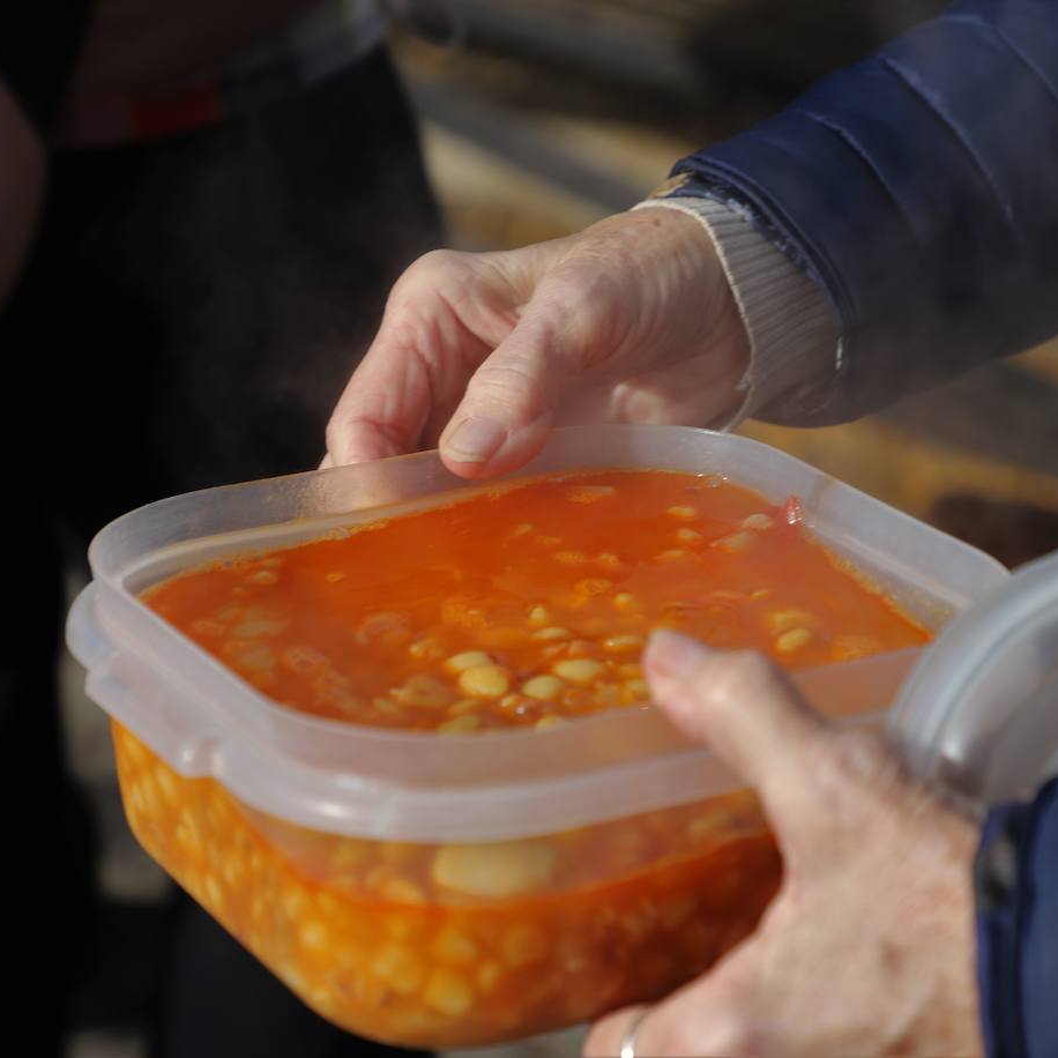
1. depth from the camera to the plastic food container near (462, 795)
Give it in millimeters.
~504 mm
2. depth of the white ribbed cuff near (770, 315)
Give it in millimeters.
~707 mm
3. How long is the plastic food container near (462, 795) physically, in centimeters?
~19.0 cm
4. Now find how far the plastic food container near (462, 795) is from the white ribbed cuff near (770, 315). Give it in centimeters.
~24.6 cm
